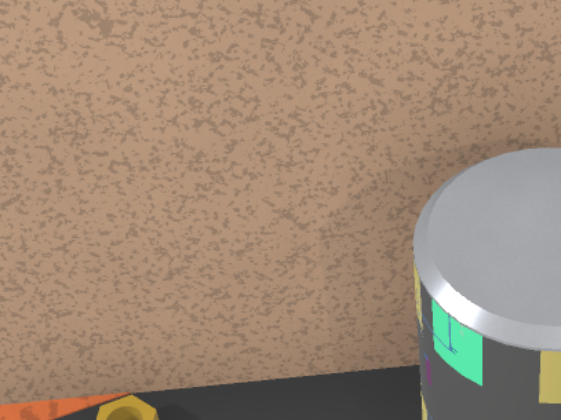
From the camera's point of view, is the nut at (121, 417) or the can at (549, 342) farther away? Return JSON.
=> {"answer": "nut"}
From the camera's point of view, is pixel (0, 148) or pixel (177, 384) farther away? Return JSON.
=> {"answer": "pixel (177, 384)"}
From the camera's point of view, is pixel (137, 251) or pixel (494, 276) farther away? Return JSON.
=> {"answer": "pixel (137, 251)"}
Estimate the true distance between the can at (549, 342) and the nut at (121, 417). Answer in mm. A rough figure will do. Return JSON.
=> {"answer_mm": 179}
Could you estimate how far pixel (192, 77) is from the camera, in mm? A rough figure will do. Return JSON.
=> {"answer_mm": 398}
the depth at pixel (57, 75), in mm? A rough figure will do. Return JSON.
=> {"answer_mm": 396}
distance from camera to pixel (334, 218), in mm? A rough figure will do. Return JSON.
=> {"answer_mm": 439}
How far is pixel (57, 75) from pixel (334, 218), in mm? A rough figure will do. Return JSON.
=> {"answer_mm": 98}
